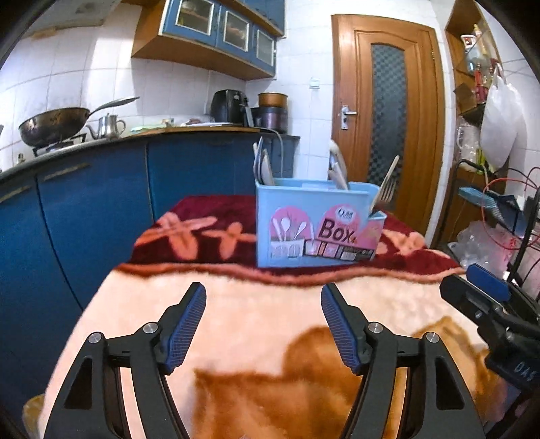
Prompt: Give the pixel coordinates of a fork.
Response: 386,189

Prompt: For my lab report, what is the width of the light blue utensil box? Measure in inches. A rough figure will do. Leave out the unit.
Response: 5

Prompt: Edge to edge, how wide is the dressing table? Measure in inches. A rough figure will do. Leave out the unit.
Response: No dressing table in view

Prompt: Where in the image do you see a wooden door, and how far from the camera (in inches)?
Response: 388,118, 43 in

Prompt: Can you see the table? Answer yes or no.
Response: Yes

